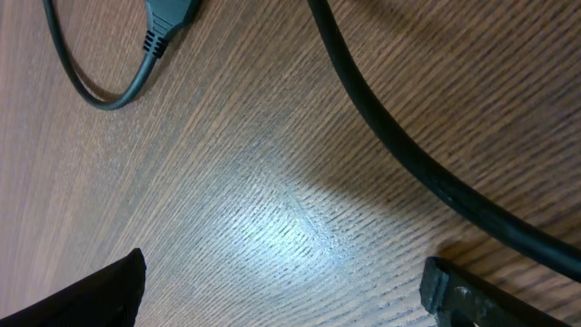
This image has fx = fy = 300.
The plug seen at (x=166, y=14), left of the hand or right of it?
Left, that's it.

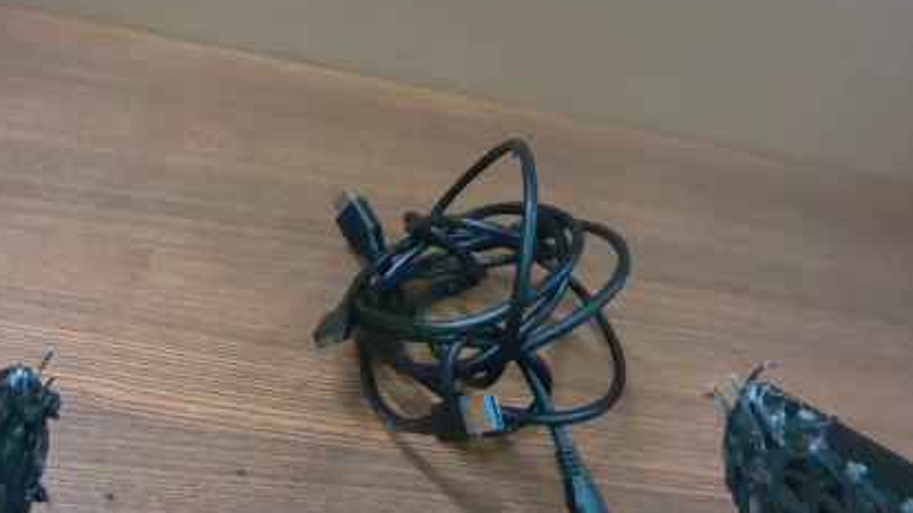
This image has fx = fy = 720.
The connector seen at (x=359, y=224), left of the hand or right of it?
Left, that's it.

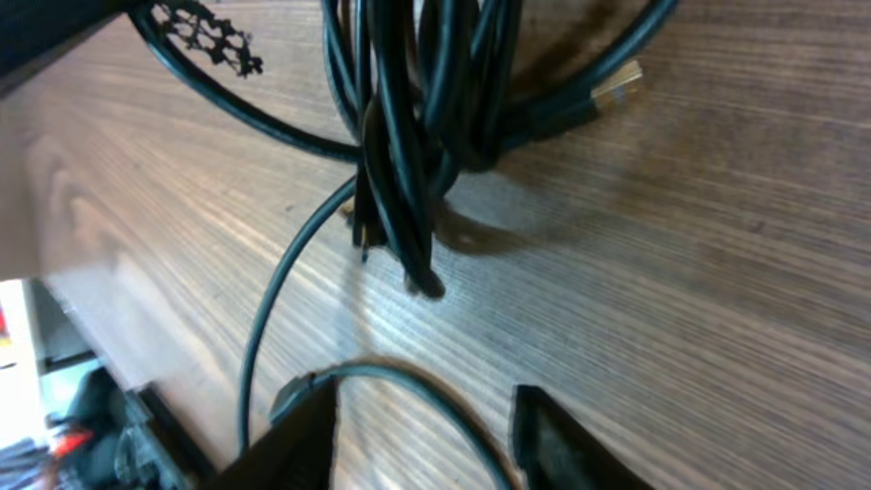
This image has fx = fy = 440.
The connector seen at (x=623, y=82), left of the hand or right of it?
Right, that's it.

